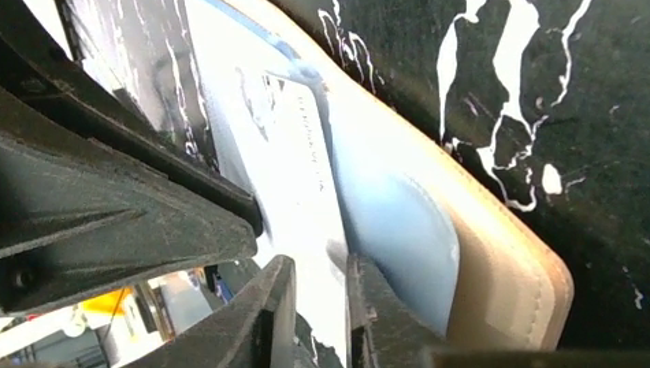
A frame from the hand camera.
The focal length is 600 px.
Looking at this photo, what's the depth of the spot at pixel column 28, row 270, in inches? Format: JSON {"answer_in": 7.3}
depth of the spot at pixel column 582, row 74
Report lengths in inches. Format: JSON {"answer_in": 3.0}
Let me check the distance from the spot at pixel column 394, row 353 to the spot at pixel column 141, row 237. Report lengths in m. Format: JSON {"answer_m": 0.119}
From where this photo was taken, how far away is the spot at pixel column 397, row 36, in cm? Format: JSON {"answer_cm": 11.1}
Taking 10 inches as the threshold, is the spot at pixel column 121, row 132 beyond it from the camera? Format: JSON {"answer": false}
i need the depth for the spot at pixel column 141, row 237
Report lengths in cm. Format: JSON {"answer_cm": 18.0}
